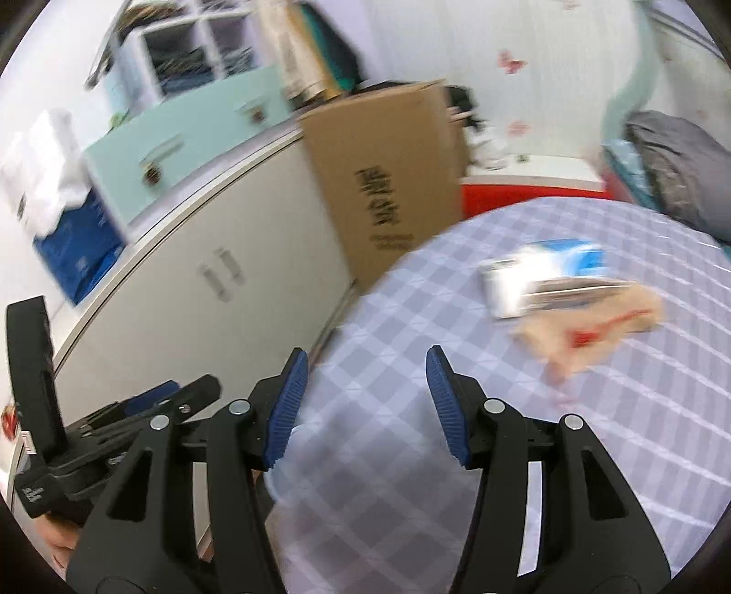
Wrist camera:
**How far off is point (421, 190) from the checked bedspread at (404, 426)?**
Approximately 79.6 centimeters.

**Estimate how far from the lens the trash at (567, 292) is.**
Approximately 17.8 centimeters.

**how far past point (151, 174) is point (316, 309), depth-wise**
Approximately 55.8 centimeters.

